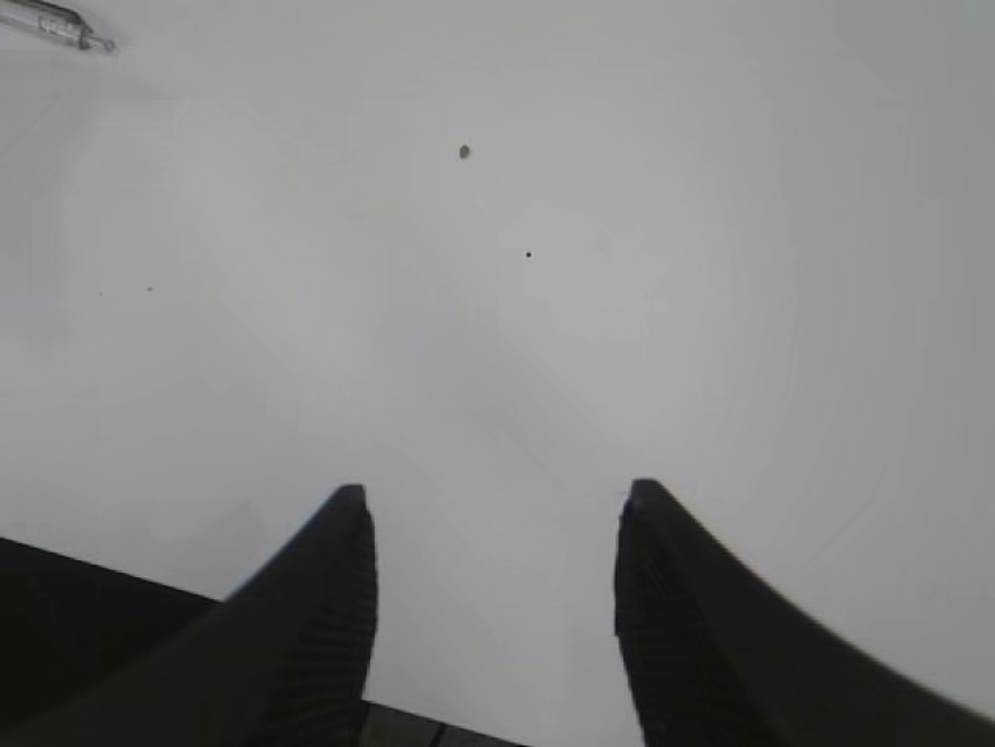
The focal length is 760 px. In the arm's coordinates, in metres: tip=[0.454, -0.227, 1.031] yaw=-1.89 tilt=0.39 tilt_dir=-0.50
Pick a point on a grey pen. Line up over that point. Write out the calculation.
Grey pen: pixel (59, 24)
Where the gripper would land: (445, 376)
Error right in the image: about -0.172 m
Error up in the image: about 0.161 m
Image right, in the arm's axes = (cos(yaw), sin(yaw)) = (cos(-1.89), sin(-1.89)) = (-0.314, -0.949)
Image up, in the arm's axes = (-sin(yaw), cos(yaw)) = (0.949, -0.314)
Move = error right * image right + error up * image up = -0.172 * (-0.314, -0.949) + 0.161 * (0.949, -0.314) = (0.207, 0.113) m
Goal = tip + move = (0.454, -0.227) + (0.207, 0.113) = (0.661, -0.114) m
Length of the move = sqrt(0.207^2 + 0.113^2) = 0.236 m
Lined up to begin with (within 0.02 m)? 0.236 >= 0.02, so no
